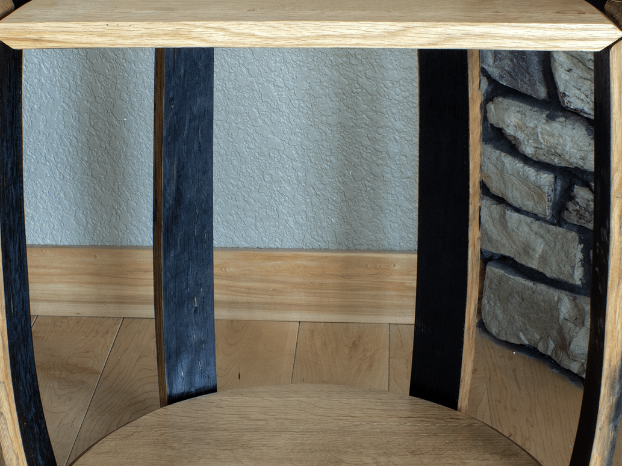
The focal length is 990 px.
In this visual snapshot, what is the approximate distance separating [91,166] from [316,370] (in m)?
0.45

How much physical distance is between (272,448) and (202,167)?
32cm

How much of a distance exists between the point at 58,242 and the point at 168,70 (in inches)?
22.8

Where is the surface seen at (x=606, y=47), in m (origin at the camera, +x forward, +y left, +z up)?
(0.76, -0.22, 0.14)

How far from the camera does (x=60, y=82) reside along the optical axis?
142 centimetres

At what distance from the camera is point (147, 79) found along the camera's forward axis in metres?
1.41

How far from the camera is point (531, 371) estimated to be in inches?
53.8

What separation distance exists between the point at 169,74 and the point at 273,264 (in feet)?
1.72

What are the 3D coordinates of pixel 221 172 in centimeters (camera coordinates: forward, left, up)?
(146, 13, 9)

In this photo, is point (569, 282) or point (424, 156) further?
point (569, 282)

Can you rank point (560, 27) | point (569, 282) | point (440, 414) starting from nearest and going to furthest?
point (560, 27) → point (440, 414) → point (569, 282)

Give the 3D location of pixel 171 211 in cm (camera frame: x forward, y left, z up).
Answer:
(108, 15, 2)

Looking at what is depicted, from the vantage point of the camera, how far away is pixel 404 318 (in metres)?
1.51

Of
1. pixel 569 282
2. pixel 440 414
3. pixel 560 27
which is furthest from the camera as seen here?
pixel 569 282

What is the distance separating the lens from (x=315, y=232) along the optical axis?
1492mm

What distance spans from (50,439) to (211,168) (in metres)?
0.35

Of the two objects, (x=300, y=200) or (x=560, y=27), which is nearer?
(x=560, y=27)

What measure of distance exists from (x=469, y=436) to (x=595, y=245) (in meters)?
0.27

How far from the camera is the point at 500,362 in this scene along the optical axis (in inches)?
54.7

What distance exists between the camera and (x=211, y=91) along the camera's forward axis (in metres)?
1.09

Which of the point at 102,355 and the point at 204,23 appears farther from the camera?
the point at 102,355

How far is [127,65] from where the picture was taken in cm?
140

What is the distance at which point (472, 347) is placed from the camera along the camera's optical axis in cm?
111
